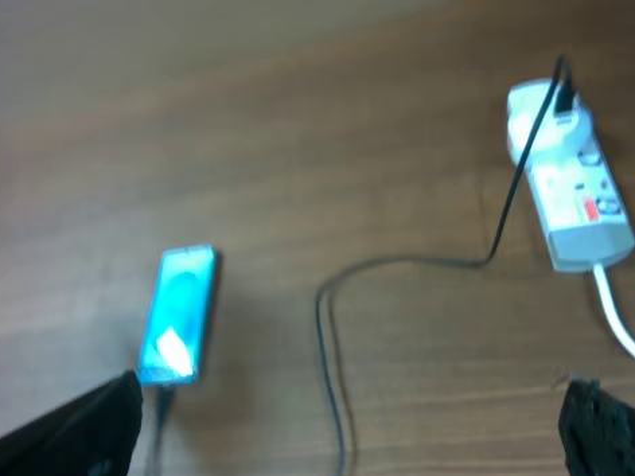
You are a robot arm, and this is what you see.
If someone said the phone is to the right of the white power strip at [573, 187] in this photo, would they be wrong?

Yes.

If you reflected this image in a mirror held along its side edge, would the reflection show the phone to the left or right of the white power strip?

Right.

